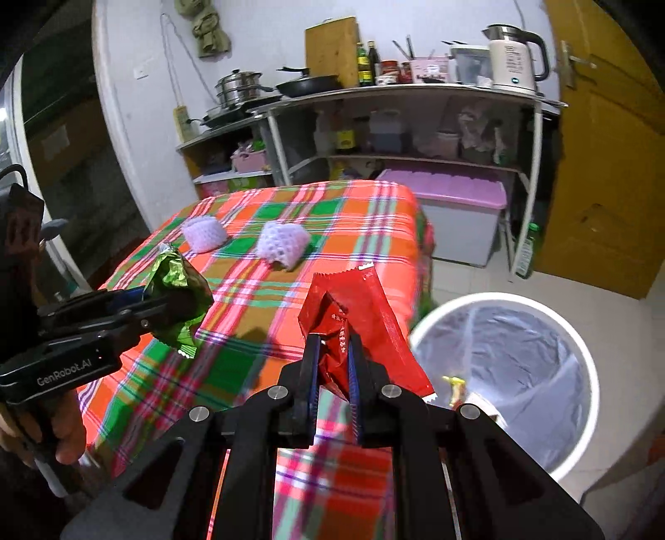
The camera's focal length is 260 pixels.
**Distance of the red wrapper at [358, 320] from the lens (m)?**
Somewhere near 0.130 meters.

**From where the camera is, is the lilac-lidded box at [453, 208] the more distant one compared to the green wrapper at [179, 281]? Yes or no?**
yes

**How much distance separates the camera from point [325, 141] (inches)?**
That's 45.5 inches.

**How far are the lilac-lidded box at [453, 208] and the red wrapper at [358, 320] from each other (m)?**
Straight line: 0.874 meters.

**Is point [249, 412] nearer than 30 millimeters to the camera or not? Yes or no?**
no

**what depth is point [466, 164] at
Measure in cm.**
Roughly 89.4 centimeters from the viewpoint.

